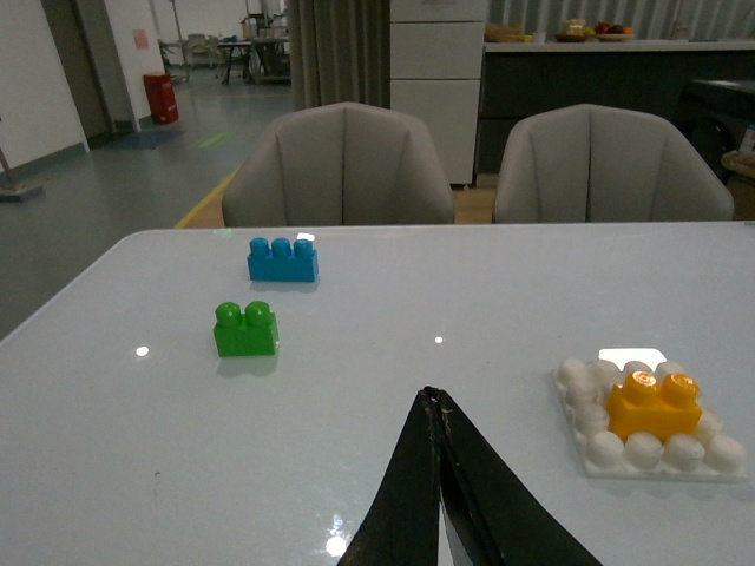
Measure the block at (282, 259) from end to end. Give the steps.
Actual size: about 9.6 cm
Endpoints: (248, 258), (316, 261)
Apparent size = sqrt((316 - 248)^2 + (261 - 258)^2) = 68 px
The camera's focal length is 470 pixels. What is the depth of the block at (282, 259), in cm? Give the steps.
Distance from the camera = focal length * actual size / apparent size = 470 * 9.6 / 68 = 66.4 cm
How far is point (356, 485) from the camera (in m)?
0.382
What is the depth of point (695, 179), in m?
0.916
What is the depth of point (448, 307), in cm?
62.5
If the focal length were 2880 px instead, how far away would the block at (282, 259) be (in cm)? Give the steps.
Distance from the camera = focal length * actual size / apparent size = 2880 * 9.6 / 68 = 406.6 cm
